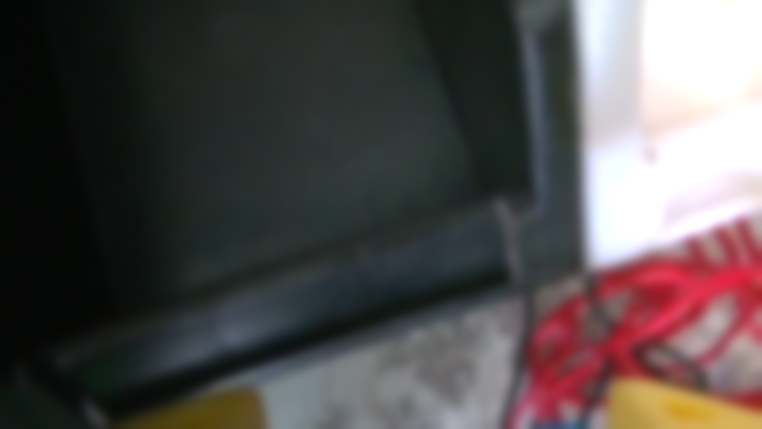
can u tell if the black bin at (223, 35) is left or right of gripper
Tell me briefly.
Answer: Hmm, left.
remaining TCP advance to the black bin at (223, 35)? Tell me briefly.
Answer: 4.1 inches more.
